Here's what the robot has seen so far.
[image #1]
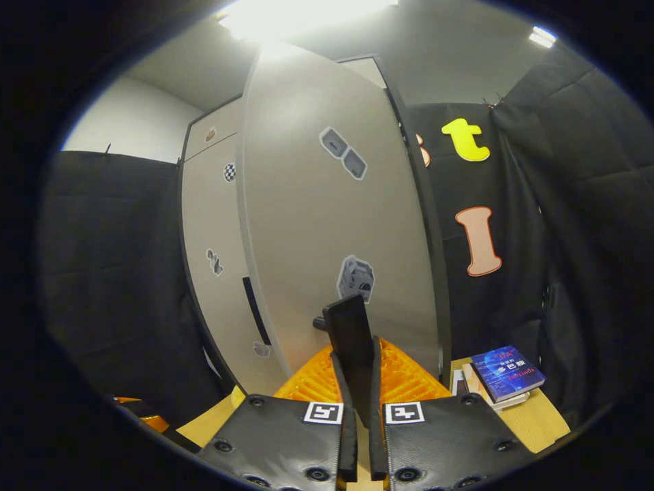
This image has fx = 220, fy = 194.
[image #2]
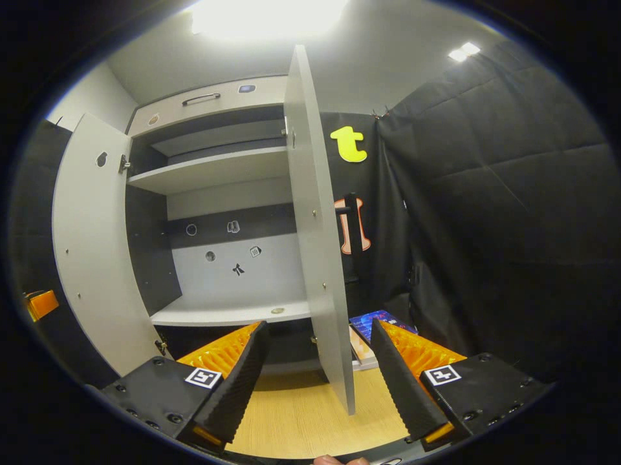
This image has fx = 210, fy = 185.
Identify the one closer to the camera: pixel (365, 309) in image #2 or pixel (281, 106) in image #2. Pixel (281, 106) in image #2
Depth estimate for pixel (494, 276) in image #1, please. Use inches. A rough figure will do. 28 inches
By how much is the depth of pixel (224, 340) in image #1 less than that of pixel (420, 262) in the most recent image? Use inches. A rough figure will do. 23 inches
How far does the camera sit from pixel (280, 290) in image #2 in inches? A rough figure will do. 28 inches
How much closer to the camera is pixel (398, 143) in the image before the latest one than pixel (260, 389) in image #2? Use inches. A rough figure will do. 12 inches
